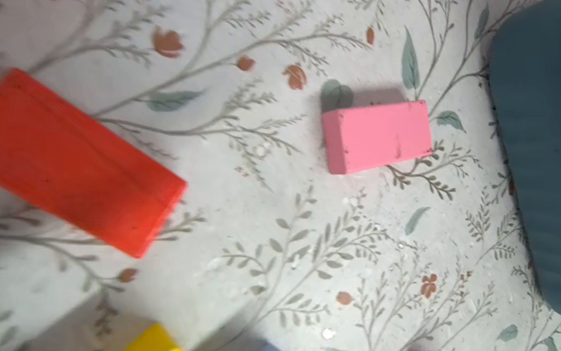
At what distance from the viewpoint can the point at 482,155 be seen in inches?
10.07

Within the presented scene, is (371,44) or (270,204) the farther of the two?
(371,44)

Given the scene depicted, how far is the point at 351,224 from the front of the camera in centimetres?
20.8

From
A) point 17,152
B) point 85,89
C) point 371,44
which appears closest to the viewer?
point 17,152

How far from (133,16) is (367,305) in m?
0.163

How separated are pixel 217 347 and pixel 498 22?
26.5 cm

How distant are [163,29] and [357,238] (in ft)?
0.413

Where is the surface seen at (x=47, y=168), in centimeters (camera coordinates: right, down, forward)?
(-6.9, -0.2, 14.1)

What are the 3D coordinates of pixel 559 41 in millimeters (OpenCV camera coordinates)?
(154, -70, 198)

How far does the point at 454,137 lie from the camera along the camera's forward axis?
0.800 ft

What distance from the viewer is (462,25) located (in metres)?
0.249

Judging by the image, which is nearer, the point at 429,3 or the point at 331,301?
the point at 331,301

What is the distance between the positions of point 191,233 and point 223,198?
0.72 inches

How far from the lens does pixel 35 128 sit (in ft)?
0.462

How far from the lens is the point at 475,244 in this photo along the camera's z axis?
0.251 meters

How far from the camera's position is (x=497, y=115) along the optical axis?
252 mm

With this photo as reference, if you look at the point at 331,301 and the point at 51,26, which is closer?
the point at 51,26

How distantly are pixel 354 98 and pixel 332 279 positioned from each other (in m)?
0.089

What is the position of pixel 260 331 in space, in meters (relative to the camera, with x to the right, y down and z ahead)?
(-0.007, 0.066, 0.186)

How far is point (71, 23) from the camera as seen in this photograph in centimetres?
16.0

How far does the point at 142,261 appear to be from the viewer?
16.7 cm

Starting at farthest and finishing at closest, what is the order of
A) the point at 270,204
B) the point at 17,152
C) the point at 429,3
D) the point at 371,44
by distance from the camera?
the point at 429,3
the point at 371,44
the point at 270,204
the point at 17,152

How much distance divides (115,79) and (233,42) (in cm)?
4.8
